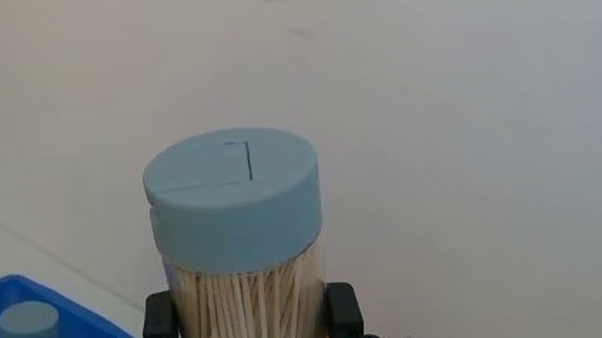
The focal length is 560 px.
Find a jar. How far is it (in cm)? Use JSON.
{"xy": [233, 194], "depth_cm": 13.1}
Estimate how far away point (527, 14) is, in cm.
37.3
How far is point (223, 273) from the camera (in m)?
0.135
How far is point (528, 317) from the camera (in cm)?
39.8
